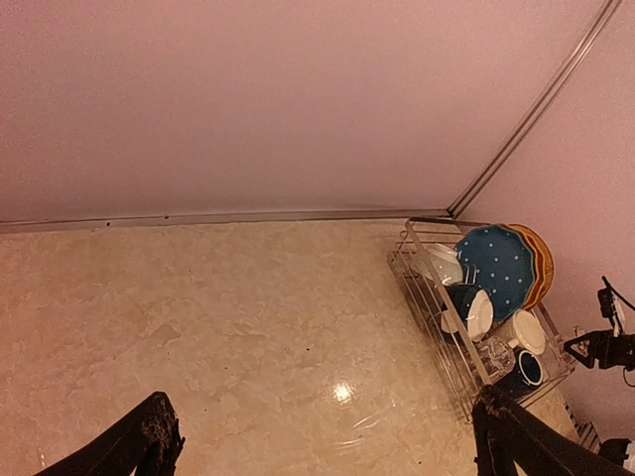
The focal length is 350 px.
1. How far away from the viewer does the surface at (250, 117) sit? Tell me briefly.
Roughly 19.5 inches from the viewpoint.
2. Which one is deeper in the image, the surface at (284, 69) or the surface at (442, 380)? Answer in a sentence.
That's the surface at (442, 380).
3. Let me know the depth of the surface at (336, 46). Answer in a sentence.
That's 17.7 inches.
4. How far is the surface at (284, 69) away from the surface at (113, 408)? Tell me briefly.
About 19.5 inches.
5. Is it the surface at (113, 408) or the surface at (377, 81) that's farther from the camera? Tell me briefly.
Looks like the surface at (377, 81).
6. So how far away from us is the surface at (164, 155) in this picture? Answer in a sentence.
The camera is 19.0 inches from the surface at (164, 155).
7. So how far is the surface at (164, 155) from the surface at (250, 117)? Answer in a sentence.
It comes to 5.6 inches.
